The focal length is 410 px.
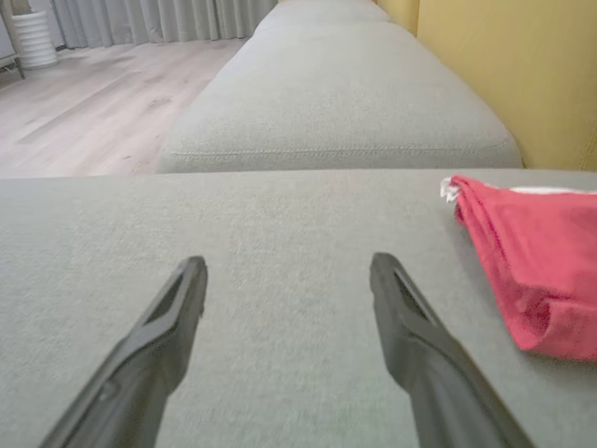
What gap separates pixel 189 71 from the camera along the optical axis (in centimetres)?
257.1

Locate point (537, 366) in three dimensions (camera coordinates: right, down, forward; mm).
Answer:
(125, 75, 213)

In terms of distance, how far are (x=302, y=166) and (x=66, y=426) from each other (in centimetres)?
53.6

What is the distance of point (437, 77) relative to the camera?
0.772 metres

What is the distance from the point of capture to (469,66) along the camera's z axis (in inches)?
34.29

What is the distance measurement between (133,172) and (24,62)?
7.671 feet

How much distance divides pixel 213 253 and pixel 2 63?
3.039 metres

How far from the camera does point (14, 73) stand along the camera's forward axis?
2888mm

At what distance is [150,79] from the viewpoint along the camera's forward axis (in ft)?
8.007

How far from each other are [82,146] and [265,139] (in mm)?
1286

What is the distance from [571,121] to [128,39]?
3936mm

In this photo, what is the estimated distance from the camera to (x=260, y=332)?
0.233m

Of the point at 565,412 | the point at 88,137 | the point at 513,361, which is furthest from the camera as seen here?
the point at 88,137

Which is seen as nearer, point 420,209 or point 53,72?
point 420,209

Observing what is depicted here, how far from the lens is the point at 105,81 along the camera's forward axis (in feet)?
8.104

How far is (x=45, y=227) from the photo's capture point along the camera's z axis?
1.114ft

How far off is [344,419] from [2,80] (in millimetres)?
3448

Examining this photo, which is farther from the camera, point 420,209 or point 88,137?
point 88,137

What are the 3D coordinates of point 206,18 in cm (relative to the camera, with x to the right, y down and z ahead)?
(-79.4, -177.0, 350.0)

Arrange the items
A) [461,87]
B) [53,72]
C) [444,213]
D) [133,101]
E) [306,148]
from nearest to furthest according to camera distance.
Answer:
[444,213], [306,148], [461,87], [133,101], [53,72]

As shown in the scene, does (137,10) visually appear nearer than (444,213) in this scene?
No

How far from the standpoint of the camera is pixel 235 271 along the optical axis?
0.277 m

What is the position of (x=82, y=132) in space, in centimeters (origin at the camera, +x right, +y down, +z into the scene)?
(-92.6, -39.3, 171.0)
